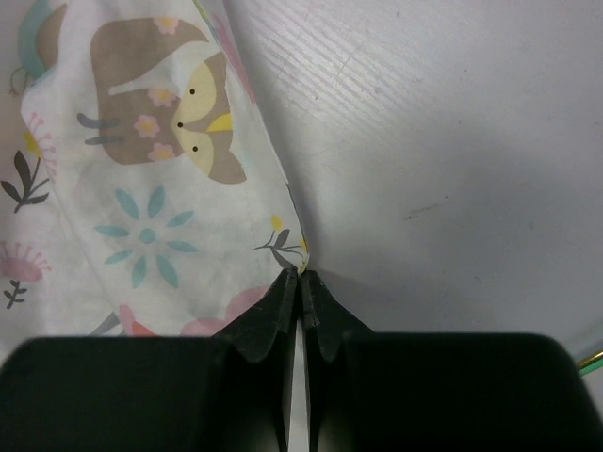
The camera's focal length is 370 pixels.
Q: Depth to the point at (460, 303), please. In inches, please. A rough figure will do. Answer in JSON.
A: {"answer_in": 5}
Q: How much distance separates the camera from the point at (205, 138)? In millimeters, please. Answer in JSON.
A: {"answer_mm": 138}
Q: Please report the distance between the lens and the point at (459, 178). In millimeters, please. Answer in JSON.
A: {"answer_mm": 129}
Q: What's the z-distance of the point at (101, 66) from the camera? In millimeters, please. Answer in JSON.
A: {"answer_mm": 132}
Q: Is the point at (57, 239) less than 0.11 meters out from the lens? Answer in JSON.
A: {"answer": false}
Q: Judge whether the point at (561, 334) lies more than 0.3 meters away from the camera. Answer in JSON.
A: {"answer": false}
